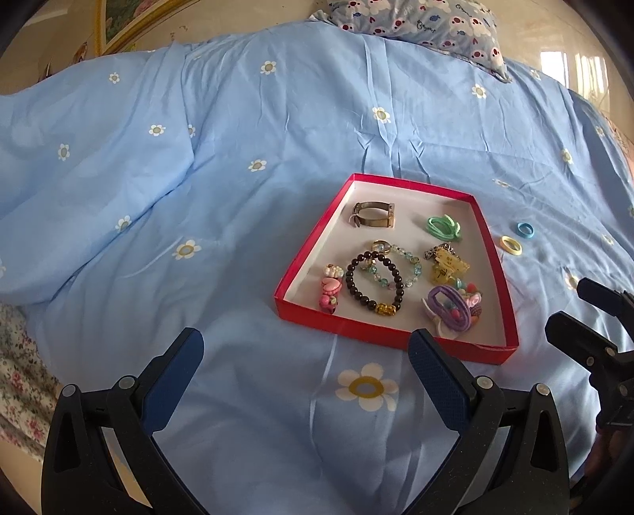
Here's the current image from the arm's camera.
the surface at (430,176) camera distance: 41.7 centimeters
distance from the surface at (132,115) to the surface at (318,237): 68.4 centimeters
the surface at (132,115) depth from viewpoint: 48.3 centimeters
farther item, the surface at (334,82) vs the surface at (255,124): the surface at (255,124)
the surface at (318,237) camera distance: 27.4 centimeters
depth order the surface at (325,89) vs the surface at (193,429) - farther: the surface at (325,89)
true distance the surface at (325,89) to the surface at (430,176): 32.9 centimeters
